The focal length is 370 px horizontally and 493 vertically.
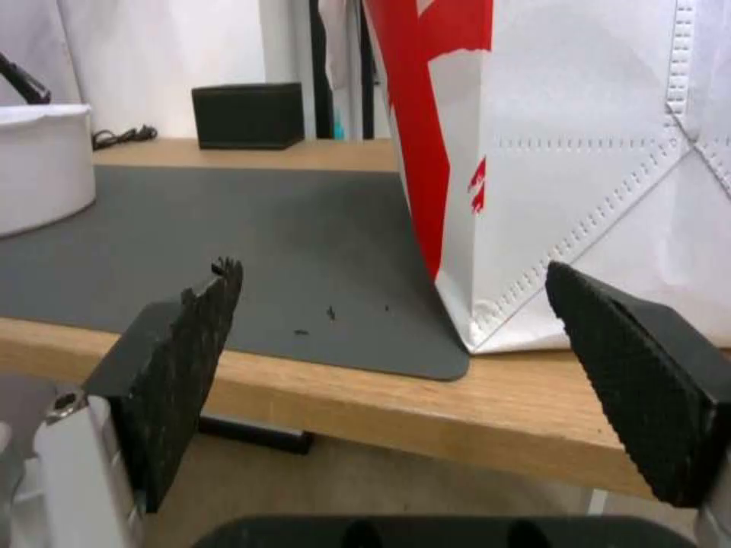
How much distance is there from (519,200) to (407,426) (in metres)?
0.106

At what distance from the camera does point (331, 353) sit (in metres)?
0.228

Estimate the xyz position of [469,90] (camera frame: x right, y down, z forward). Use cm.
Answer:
(5.5, -7.4, 19.5)

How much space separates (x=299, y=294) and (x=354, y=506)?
0.933 m

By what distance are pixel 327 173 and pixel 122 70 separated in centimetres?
73.9

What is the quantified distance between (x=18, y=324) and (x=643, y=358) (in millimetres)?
395

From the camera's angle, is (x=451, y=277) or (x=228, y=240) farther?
(x=228, y=240)

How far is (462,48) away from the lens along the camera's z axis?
19.4cm

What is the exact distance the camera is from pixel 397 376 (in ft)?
0.688

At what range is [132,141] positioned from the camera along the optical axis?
2.967ft

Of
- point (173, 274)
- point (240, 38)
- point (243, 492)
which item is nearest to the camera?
point (173, 274)

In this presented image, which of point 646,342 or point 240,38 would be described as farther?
point 240,38

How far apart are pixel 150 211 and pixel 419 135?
392mm

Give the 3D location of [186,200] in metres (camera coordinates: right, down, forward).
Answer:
(-0.242, -0.079, 0.505)

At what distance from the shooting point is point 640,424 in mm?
86

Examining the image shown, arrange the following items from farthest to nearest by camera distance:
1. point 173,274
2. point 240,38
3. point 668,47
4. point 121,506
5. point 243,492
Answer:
point 243,492
point 240,38
point 173,274
point 668,47
point 121,506

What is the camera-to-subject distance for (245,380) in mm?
213

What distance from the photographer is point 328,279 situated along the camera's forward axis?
0.995ft

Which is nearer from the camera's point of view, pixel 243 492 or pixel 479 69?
pixel 479 69

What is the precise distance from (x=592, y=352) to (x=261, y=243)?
325 millimetres

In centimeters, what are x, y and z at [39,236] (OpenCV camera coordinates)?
(-36.5, -3.6, 41.8)

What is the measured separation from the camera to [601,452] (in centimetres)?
16.8

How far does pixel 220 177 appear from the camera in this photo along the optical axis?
0.590 meters
